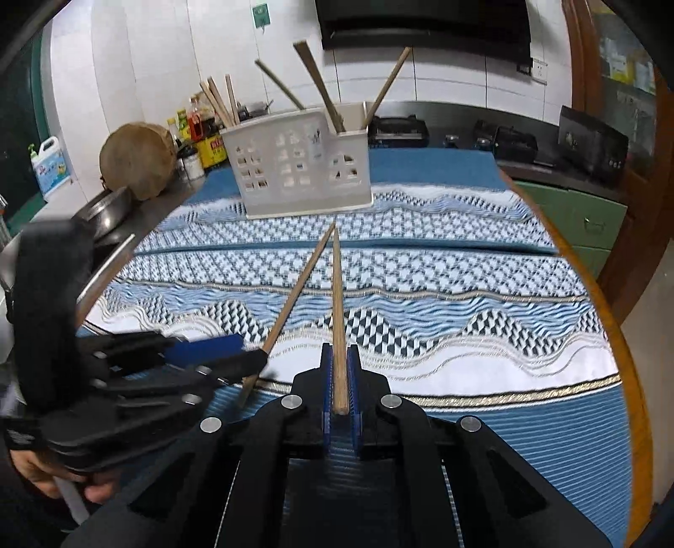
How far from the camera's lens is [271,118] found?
25.8cm

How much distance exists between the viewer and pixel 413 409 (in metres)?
0.074

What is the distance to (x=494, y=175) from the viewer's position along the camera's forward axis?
1.288ft

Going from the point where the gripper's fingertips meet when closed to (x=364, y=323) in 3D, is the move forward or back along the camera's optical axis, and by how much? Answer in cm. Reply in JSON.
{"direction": "forward", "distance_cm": 8.2}

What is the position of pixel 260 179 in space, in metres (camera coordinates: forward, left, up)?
(0.325, 0.102, 0.147)

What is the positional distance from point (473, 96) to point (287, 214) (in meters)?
1.075

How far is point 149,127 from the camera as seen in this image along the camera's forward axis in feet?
1.745

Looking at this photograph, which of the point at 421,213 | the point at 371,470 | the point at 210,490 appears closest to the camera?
the point at 210,490

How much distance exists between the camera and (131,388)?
90 mm

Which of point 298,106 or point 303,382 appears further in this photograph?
point 298,106

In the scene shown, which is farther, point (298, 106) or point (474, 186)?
point (474, 186)

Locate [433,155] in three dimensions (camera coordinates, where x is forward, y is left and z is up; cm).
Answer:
(45.0, -19.8, 26.4)

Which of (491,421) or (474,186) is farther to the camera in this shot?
(474,186)

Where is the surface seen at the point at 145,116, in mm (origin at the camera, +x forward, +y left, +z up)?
(606, 708, 634)

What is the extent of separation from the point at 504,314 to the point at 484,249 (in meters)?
0.095

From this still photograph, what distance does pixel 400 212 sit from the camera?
0.321m

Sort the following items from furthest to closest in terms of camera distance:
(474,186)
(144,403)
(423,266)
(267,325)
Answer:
(474,186) → (423,266) → (267,325) → (144,403)

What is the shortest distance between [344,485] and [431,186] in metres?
0.407

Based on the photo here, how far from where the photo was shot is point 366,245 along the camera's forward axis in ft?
0.935

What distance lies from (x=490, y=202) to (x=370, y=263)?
0.781 ft

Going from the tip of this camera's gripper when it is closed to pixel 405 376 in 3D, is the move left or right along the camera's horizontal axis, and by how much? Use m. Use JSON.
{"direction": "right", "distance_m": 0.049}

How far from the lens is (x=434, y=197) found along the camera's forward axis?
346 millimetres

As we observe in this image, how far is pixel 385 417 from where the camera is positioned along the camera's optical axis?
7.4 cm

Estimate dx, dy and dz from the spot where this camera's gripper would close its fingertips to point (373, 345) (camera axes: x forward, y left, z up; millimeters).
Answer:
(66, -28, -9)

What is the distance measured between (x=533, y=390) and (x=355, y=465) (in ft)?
0.454

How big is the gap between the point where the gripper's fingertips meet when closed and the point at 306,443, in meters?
0.066

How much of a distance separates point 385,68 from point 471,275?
105.5 centimetres
